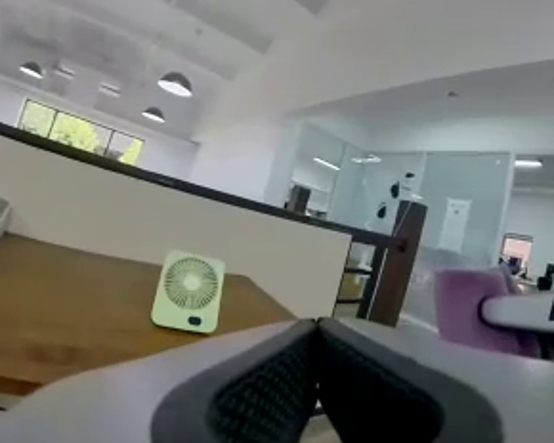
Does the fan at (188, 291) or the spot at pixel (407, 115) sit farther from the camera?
spot at pixel (407, 115)
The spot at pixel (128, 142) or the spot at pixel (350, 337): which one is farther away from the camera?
spot at pixel (128, 142)
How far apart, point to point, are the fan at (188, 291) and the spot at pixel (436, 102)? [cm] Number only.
409
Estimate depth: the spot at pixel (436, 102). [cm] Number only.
340
